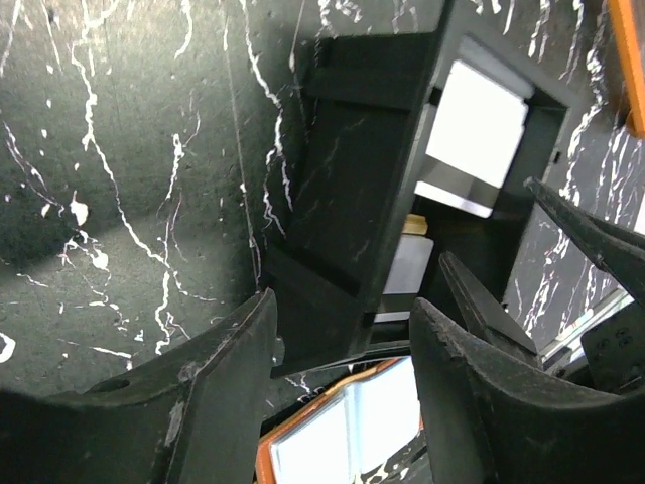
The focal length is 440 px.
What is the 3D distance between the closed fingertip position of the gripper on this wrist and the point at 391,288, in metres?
0.113

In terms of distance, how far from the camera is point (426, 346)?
10.5cm

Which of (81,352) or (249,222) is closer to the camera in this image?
(81,352)

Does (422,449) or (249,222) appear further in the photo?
(422,449)

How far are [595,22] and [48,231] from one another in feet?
1.400

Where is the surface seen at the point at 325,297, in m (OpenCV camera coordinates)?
(0.001, 0.024, 0.190)

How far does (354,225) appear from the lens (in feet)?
0.618

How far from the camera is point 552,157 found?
0.228 metres

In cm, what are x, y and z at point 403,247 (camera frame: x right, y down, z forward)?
(4.6, 0.3, 24.6)

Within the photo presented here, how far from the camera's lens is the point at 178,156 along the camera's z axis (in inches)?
7.43

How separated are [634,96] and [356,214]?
0.374 metres

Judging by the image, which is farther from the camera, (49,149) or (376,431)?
(376,431)

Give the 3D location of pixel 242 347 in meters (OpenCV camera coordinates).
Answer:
(-0.018, 0.024, 0.099)

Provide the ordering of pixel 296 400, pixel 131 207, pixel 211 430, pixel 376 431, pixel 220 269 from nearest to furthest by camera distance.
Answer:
pixel 211 430 → pixel 131 207 → pixel 220 269 → pixel 296 400 → pixel 376 431

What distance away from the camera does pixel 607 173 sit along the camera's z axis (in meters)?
0.477

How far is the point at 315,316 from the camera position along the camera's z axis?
0.638 feet

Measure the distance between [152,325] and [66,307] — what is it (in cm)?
3.8

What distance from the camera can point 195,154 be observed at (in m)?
0.192

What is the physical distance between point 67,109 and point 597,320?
2.360 ft

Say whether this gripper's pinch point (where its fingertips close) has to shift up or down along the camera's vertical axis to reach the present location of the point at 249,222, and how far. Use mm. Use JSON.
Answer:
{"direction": "up", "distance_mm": 29}

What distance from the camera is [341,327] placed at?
18.0 cm

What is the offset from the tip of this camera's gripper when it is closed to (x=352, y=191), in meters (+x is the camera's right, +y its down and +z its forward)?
(0.007, -0.042, 0.043)

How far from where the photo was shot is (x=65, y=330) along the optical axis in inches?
7.23

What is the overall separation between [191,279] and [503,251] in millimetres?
169

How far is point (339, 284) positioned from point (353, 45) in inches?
4.29

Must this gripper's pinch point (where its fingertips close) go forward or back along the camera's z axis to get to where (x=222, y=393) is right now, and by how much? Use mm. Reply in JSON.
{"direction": "back", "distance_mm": 66}

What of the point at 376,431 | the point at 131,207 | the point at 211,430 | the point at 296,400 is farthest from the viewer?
the point at 376,431
